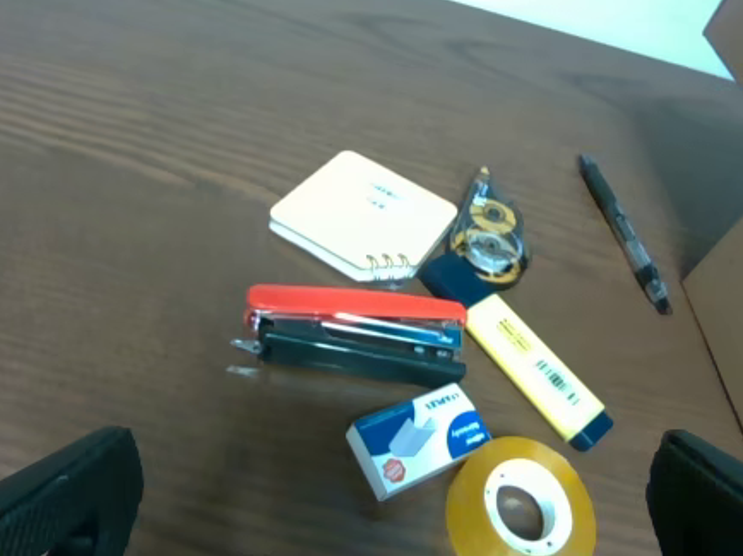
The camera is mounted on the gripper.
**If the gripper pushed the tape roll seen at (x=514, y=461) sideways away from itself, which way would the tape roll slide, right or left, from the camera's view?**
right

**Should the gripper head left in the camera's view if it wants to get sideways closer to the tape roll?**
no

